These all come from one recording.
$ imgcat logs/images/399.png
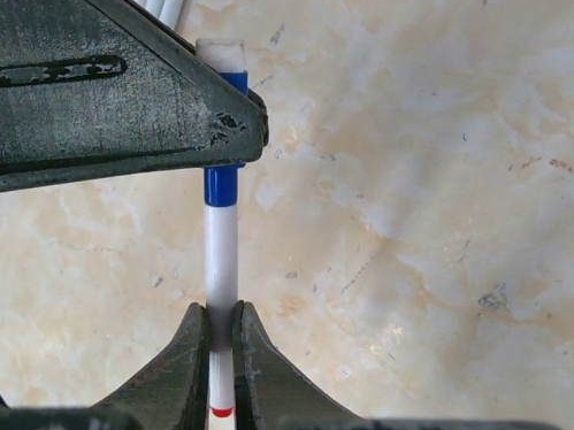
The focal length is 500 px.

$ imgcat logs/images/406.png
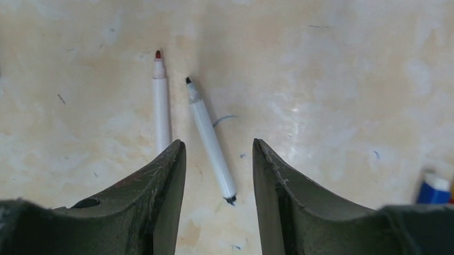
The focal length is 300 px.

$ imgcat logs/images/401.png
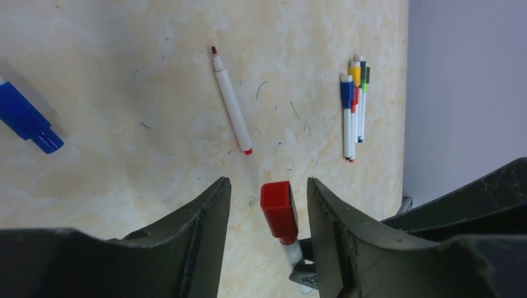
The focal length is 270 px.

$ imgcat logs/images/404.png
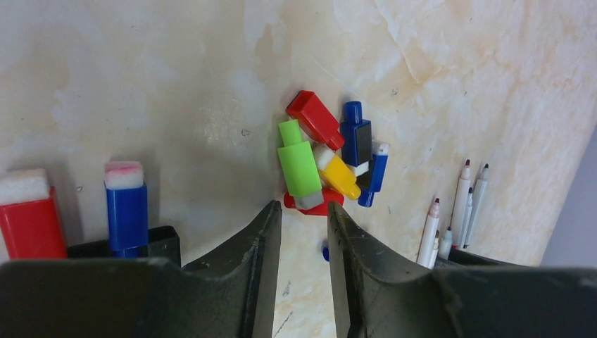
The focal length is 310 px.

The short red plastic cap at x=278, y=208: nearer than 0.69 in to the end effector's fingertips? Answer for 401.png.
Nope
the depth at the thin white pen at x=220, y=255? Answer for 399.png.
Its depth is about 5.2 in.
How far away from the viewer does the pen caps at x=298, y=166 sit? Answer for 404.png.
Maybe 5.5 in.
